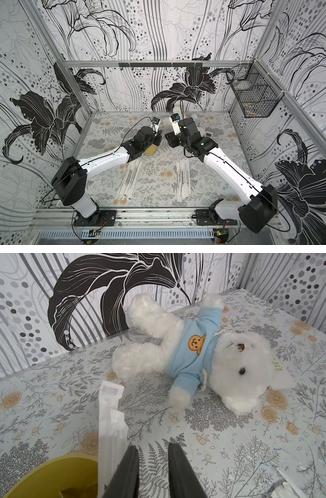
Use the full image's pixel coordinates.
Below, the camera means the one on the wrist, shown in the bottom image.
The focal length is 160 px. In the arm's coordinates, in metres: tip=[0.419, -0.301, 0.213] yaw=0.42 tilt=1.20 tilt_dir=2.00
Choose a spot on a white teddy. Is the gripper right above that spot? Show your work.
White teddy: at (192, 354)
Going straight down, the gripper lands at: (155, 491)
Error right in the image: about 0.074 m
Error up in the image: about 0.185 m
Image right, in the arm's axes = (cos(yaw), sin(yaw)) = (cos(0.42), sin(0.42)) = (0.913, 0.408)
Image up, in the arm's axes = (-sin(yaw), cos(yaw)) = (-0.408, 0.913)
Move = error right * image right + error up * image up = 0.074 * (0.913, 0.408) + 0.185 * (-0.408, 0.913) = (-0.008, 0.199) m
Goal = tip + move = (0.419, -0.301) + (-0.008, 0.199) = (0.411, -0.102) m
Distance to move = sqrt((-0.008)^2 + 0.199^2) = 0.199 m
Lined up (within 0.02 m)? 0.199 >= 0.02, so no
